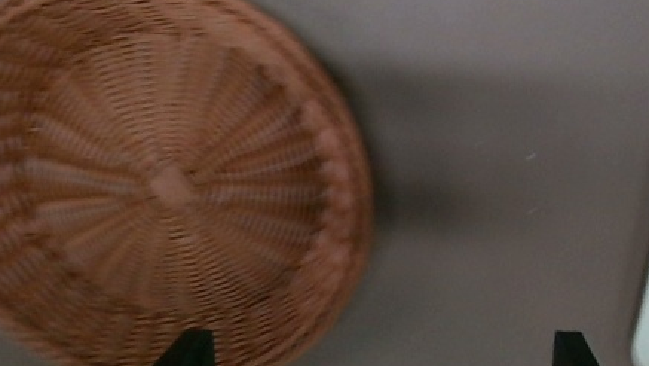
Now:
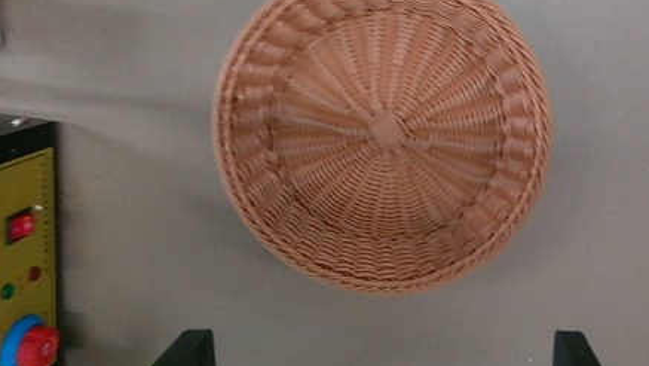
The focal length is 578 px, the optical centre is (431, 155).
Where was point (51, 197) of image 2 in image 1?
out of view
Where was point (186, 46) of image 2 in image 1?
out of view
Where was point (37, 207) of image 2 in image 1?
out of view
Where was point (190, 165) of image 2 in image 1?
out of view
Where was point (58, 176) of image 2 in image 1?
out of view
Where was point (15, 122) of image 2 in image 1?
out of view
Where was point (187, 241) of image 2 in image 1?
out of view
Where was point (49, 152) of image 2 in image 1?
out of view
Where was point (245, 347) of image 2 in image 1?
out of view
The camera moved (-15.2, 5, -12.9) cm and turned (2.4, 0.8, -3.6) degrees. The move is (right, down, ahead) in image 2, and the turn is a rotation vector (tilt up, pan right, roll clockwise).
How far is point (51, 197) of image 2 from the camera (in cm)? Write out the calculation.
Match in image 1: out of view, so can't triangulate
Estimated depth ≈ 54.7 cm
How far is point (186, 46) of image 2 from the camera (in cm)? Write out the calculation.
Match in image 1: out of view, so can't triangulate
Estimated depth ≈ 53.4 cm
